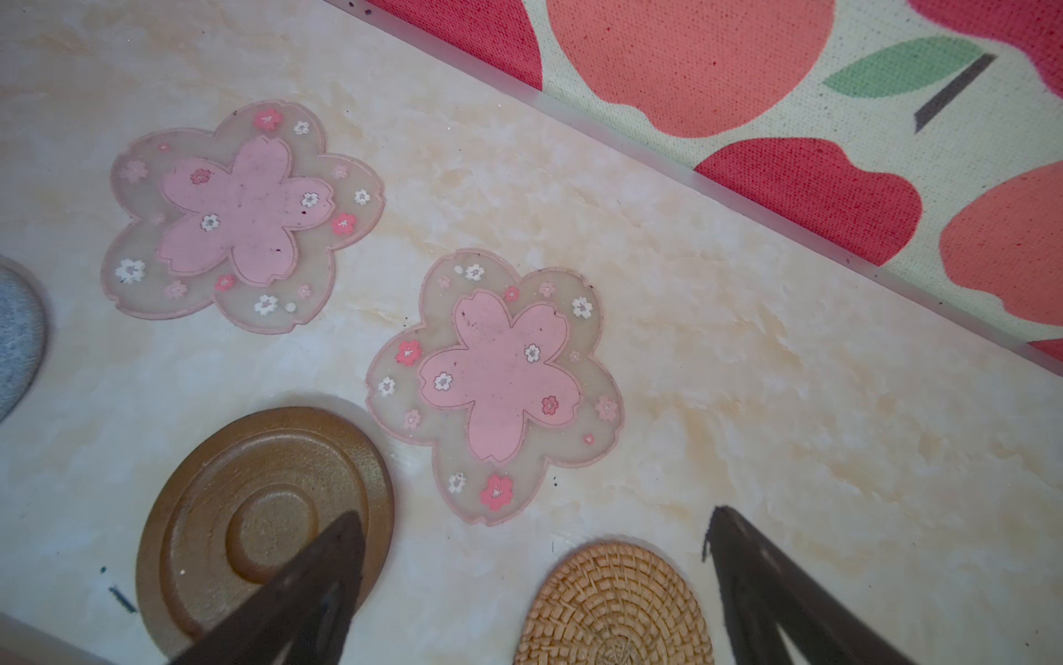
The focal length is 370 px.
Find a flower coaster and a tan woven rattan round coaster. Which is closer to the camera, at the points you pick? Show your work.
Flower coaster: at (493, 386), depth ~ 22.8 cm
Tan woven rattan round coaster: at (614, 608), depth ~ 20.1 cm
Depths: 20.1 < 22.8
Answer: tan woven rattan round coaster
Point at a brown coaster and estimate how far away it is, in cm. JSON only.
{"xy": [289, 467], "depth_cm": 18.9}
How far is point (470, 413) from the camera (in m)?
0.22
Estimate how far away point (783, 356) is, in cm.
26.9
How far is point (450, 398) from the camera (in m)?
0.22
